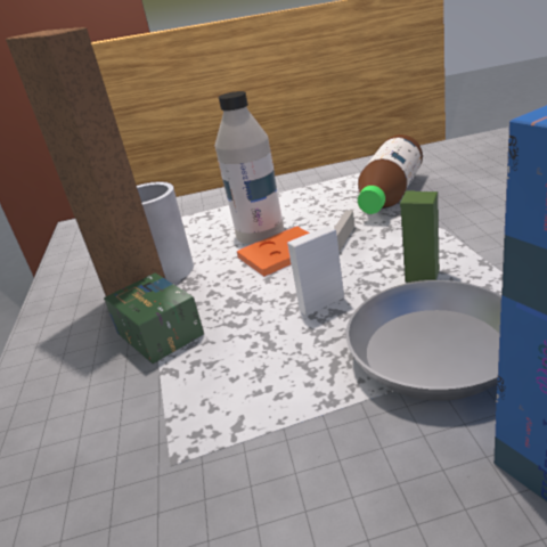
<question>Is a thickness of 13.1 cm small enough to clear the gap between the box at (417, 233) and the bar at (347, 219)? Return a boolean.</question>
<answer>False</answer>
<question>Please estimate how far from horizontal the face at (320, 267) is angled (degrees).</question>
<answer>90</answer>
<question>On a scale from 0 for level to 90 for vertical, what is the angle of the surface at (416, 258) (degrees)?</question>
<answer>90</answer>
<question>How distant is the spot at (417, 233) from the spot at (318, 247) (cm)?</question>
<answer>9.2</answer>
